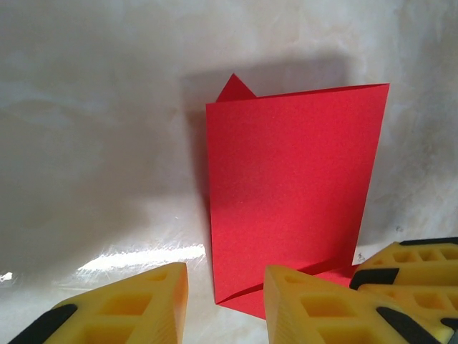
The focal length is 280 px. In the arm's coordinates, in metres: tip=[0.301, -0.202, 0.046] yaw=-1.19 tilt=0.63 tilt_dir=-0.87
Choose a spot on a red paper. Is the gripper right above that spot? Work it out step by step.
Red paper: at (291, 157)
Where the gripper would land: (182, 238)
Error right in the picture: about 0.046 m
Error up in the picture: about 0.032 m
Picture right, in the arm's axes = (cos(yaw), sin(yaw)) = (cos(-1.19), sin(-1.19)) = (0.372, -0.928)
Picture up, in the arm's axes = (-sin(yaw), cos(yaw)) = (0.928, 0.372)
Move = error right * picture right + error up * picture up = 0.046 * (0.372, -0.928) + 0.032 * (0.928, 0.372) = (0.047, -0.031) m
New position = tip + move = (0.301, -0.202) + (0.047, -0.031) = (0.348, -0.233) m
Distance to move = sqrt(0.047^2 + (-0.031)^2) = 0.056 m
Lined up (within 0.02 m)? 0.056 >= 0.02, so no
